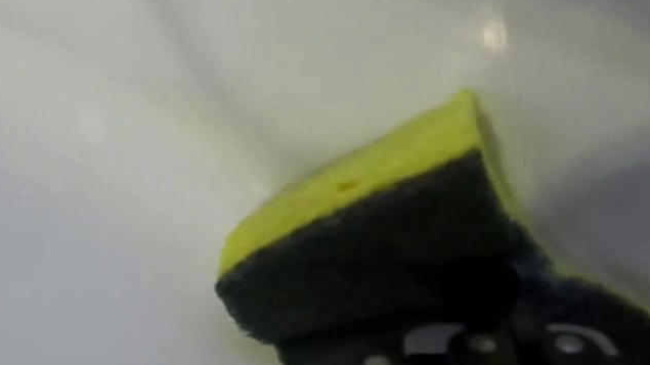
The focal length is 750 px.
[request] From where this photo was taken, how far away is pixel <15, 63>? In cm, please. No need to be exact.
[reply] about 20 centimeters
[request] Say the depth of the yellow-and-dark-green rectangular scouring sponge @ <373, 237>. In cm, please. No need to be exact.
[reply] about 15 centimeters
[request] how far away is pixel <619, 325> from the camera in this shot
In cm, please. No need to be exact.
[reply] about 15 centimeters
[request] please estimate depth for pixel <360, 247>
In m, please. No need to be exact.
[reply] about 0.15 meters
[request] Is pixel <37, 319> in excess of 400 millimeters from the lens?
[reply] no
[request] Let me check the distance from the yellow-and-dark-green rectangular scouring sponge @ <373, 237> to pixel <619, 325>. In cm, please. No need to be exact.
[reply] about 5 centimeters
